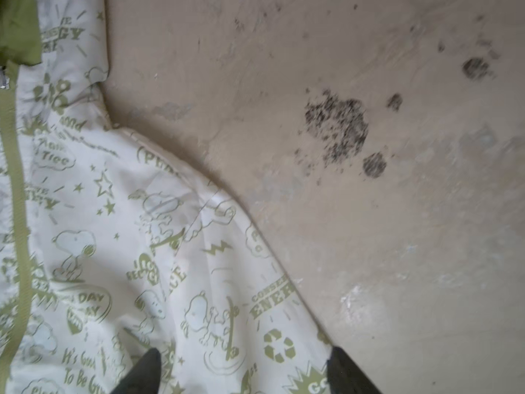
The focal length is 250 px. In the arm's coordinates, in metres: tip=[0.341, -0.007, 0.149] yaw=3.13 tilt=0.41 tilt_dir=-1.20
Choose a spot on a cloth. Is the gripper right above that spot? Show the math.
Cloth: at (73, 254)
Where the gripper would land: (268, 265)
Offset right in the picture ≈ -0.204 m
Offset up in the picture ≈ 0.003 m
Picture right, in the arm's axes = (cos(yaw), sin(yaw)) = (cos(3.13), sin(3.13)) = (-1.000, 0.012)
Picture up, in the arm's axes = (-sin(yaw), cos(yaw)) = (-0.012, -1.000)
Move = offset right × picture right + offset up × picture up = -0.204 × (-1.000, 0.012) + 0.003 × (-0.012, -1.000) = (0.204, -0.005) m
New position = tip + move = (0.341, -0.007) + (0.204, -0.005) = (0.545, -0.012) m
Length of the move = √(0.204² + (-0.005)²) = 0.204 m
Lined up (within 0.02 m)? 0.204 ≥ 0.02, so no
